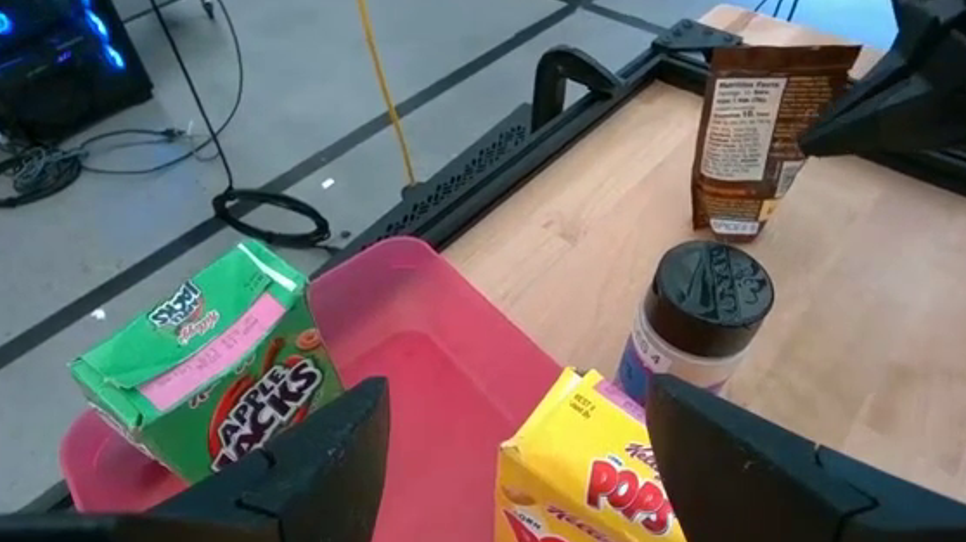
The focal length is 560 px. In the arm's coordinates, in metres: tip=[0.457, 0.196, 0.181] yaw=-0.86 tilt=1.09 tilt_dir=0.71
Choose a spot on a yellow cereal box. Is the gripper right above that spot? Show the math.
Yellow cereal box: pixel (599, 516)
Going straight down, the gripper lands: below the picture
Offset right in the picture ≈ 0.026 m
Offset up in the picture ≈ -0.002 m
Picture right, in the arm's axes = (cos(yaw), sin(yaw)) = (cos(-0.86), sin(-0.86)) = (0.652, -0.758)
Picture up, in the arm's axes = (-sin(yaw), cos(yaw)) = (0.758, 0.652)
Move = offset right × picture right + offset up × picture up = 0.026 × (0.652, -0.758) + (-0.002) × (0.758, 0.652) = (0.015, -0.021) m
Target = tip + move = (0.457, 0.196) + (0.015, -0.021) = (0.472, 0.175) m
Length of the move = √(0.015² + (-0.021)²) = 0.026 m
Lined up (within 0.02 m)? 0.026 ≥ 0.02, so no
